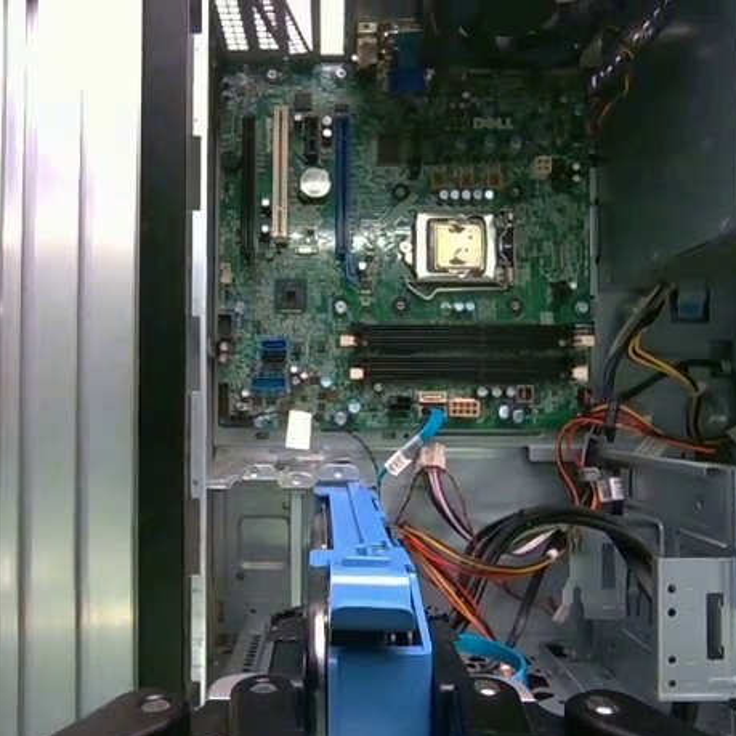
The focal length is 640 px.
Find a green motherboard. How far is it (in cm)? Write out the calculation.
Pixel: (404, 263)
Edge pixels: (403, 95), (403, 427)
Apparent size = 427 - 95 = 332 px
True size ≈ 22.0 cm
Distance = focal length × true size / apparent size = 640 × 22.0 / 332 = 42.4 cm
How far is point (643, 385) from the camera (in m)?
0.420
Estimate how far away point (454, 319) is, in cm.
41.5
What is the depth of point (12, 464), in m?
0.433
